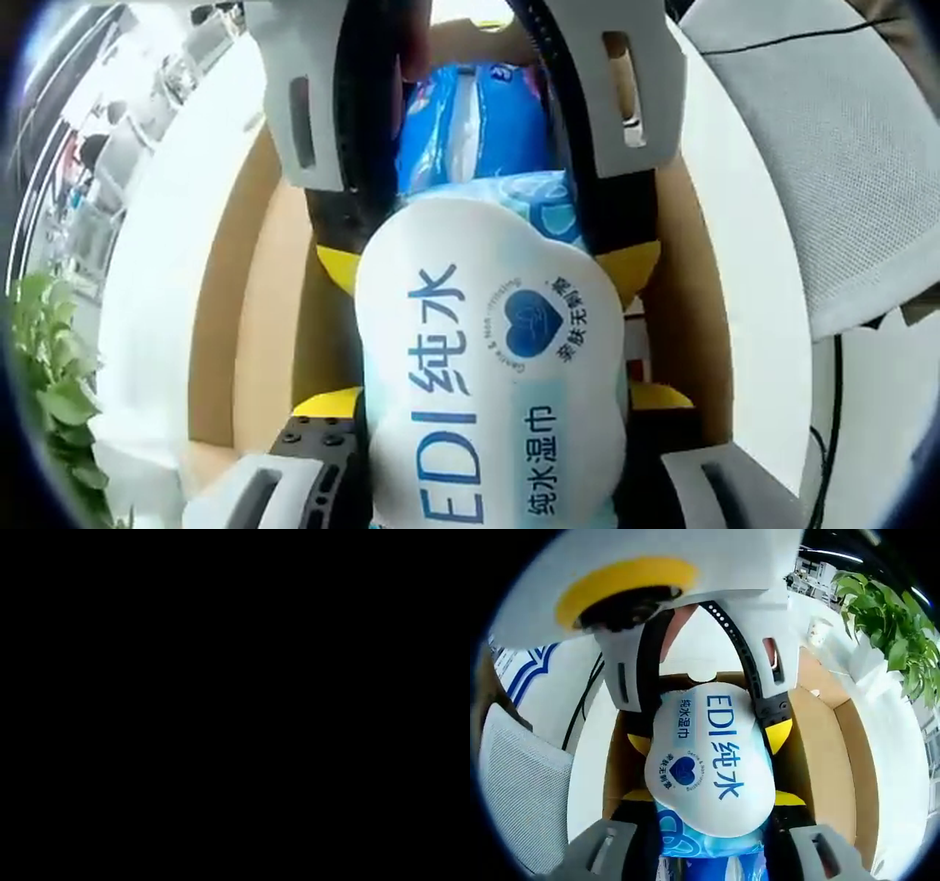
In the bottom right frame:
**Is the spot at (706,645) less than 60 centimeters out from the lens?**
Yep

**Please report the distance between the lens and the spot at (595,763). Answer in cm. Tell me briefly.**
The range from the camera to the spot at (595,763) is 18.2 centimeters.

**Depth to the spot at (658,789), please. Answer in cm. Tell me briefly.**
Measured from the camera, the spot at (658,789) is 7.5 centimeters away.

**From this vantage point, how far off is the spot at (831,705)? Answer in cm. Tell me briefly.**
The spot at (831,705) sits 19.6 centimeters from the camera.

**is the spot at (584,684) nearer to camera compared to the spot at (658,705)**
Nope

**what depth is the spot at (697,587) at
Answer in cm. Tell me briefly.**
Measured from the camera, the spot at (697,587) is 3.9 centimeters away.

